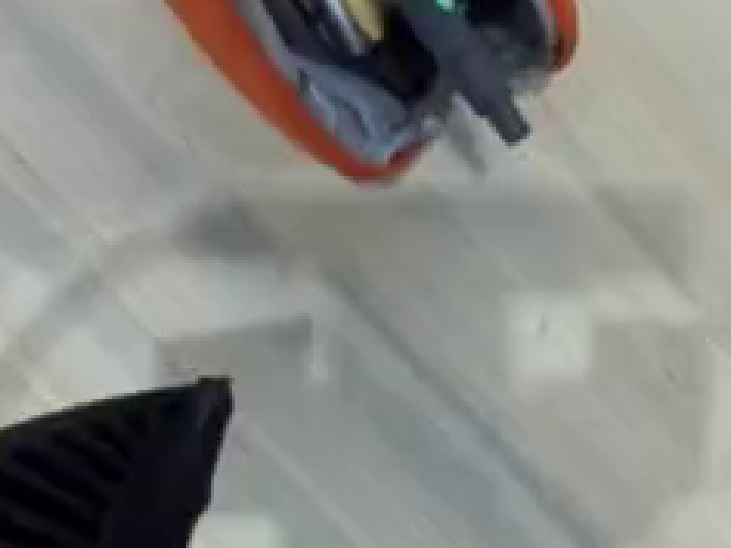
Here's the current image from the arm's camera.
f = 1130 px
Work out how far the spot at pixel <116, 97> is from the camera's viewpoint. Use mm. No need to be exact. 377 millimeters
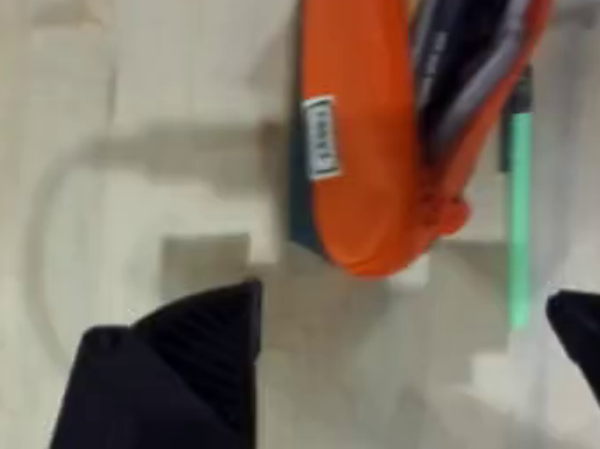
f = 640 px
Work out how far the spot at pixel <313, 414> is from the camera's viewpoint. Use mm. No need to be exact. 345 millimeters
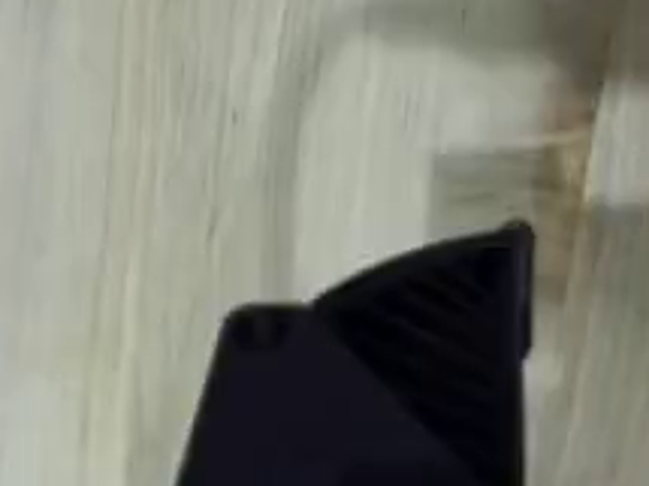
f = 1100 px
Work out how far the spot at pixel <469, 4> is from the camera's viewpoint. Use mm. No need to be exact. 345 millimeters
